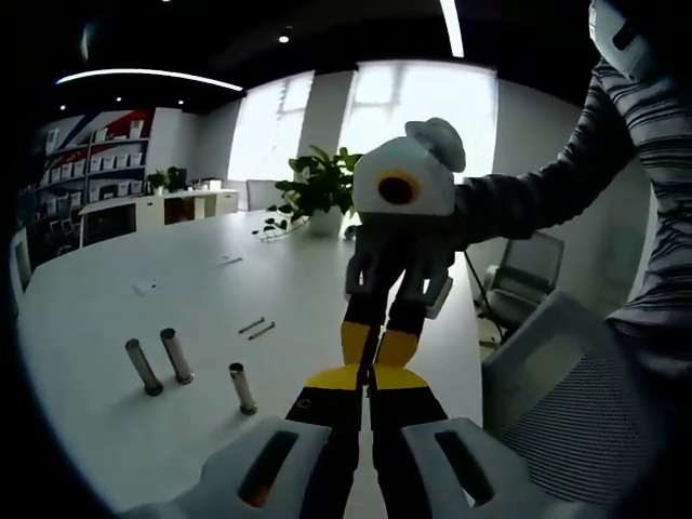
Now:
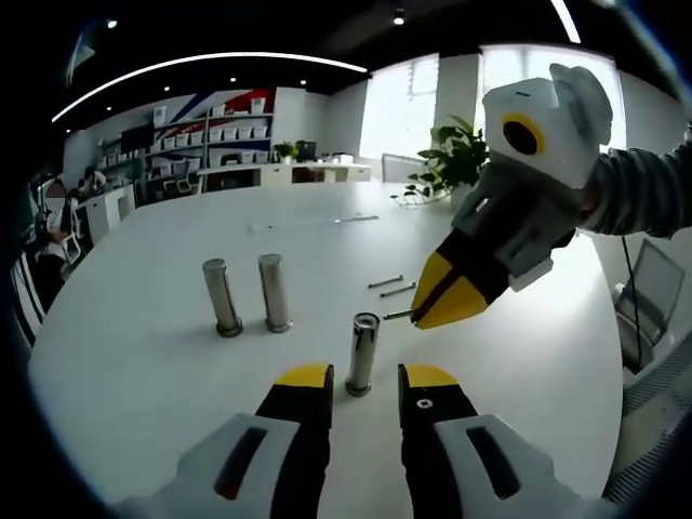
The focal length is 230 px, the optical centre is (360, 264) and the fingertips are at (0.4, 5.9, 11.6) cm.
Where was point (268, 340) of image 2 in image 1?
[182, 390]
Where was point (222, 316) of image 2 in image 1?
[146, 380]
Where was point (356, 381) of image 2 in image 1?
[245, 405]
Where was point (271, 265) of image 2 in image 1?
[170, 340]
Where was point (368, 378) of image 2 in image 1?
[251, 402]
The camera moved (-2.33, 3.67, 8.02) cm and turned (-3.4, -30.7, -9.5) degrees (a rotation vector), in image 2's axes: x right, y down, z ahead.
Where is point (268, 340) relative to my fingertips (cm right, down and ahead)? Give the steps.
Match in image 1: (182, 390)
Lens distortion: too large to triangulate
Depth: about 17.1 cm
Right of the camera: about -7.6 cm
Down from the camera: about 6.2 cm
From the fingertips = (right, down, depth) - fingertips = (-7.6, 6.2, 17.1) - (0.4, 5.9, 11.6) = (-8.0, 0.3, 5.5) cm
Would closing now pinch that exact spot? no
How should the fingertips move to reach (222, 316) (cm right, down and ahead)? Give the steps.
Match in image 1: (146, 380)
Lens distortion: too large to triangulate
Depth: about 15.8 cm
Right of the camera: about -11.2 cm
Down from the camera: about 4.2 cm
From the fingertips = (right, down, depth) - fingertips = (-11.2, 4.2, 15.8) - (0.4, 5.9, 11.6) = (-11.6, -1.7, 4.2) cm
Would closing now pinch that exact spot? no
